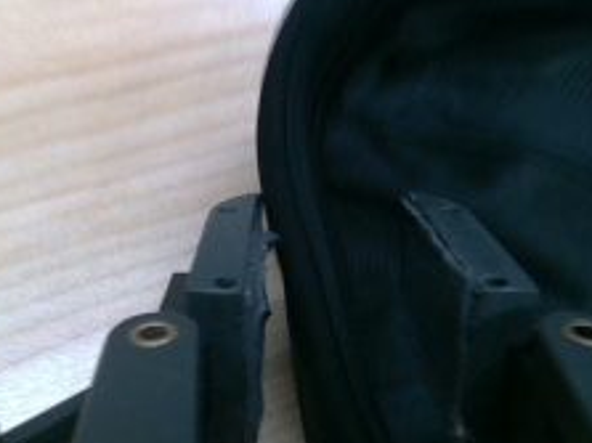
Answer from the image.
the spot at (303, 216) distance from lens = 9.1 cm
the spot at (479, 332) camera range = 7.4 cm
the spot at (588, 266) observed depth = 12.5 cm
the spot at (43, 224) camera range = 13.3 cm
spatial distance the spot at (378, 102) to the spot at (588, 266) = 5.8 cm
